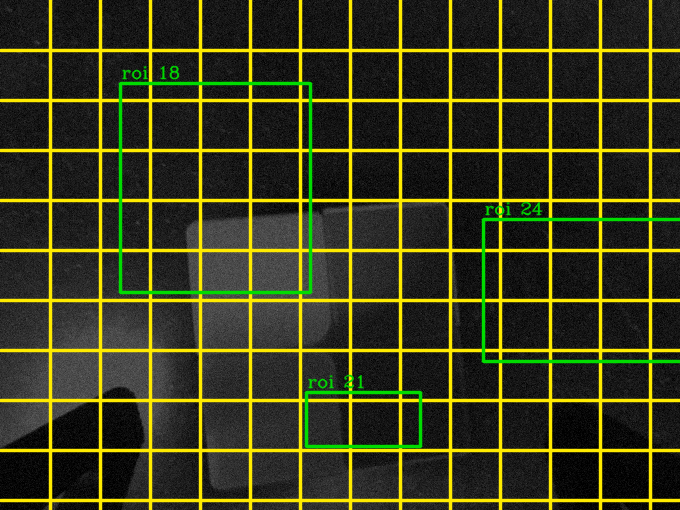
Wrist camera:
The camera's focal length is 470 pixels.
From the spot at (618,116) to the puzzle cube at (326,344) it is 12.7 cm.
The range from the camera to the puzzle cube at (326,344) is 8.8 cm.
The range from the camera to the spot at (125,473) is 9.1 cm.
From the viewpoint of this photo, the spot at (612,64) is 14.9 cm away.
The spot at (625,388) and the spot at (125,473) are 14.5 cm apart.
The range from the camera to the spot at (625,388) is 14.7 cm.
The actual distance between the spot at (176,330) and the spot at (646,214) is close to 15.1 cm.
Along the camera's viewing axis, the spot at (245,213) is 13.6 cm out.
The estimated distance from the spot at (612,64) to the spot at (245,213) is 12.7 cm.
